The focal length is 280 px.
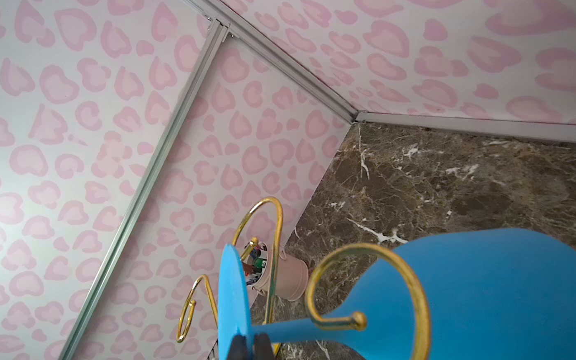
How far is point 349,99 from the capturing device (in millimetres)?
751

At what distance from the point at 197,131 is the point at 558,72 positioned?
0.599 m

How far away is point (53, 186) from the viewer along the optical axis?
1.840 feet

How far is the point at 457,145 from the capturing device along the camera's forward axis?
496 mm

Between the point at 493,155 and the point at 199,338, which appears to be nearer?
the point at 493,155

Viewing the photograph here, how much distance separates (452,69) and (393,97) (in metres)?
0.173

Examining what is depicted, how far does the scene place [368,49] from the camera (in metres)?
0.487

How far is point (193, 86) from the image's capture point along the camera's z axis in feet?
1.994

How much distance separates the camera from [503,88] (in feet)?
1.356

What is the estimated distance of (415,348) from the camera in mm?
103

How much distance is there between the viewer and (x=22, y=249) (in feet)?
1.840

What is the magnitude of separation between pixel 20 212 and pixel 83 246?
0.150 m

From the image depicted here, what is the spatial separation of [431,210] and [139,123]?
0.609 m

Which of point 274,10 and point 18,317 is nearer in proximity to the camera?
point 274,10

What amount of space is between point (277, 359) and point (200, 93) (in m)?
0.592

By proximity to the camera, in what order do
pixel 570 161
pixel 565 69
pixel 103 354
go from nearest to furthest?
pixel 565 69
pixel 570 161
pixel 103 354

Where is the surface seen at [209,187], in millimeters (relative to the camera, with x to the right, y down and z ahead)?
(-210, 20, 709)

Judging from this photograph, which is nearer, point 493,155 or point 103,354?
point 493,155

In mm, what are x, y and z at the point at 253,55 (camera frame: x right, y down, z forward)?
(-88, -279, 672)

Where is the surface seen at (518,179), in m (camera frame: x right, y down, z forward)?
(0.292, 0.001, 0.406)

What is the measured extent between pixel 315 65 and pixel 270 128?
17.8cm

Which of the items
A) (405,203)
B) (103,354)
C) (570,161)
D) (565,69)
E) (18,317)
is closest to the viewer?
(565,69)

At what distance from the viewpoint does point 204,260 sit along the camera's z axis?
2.461 ft
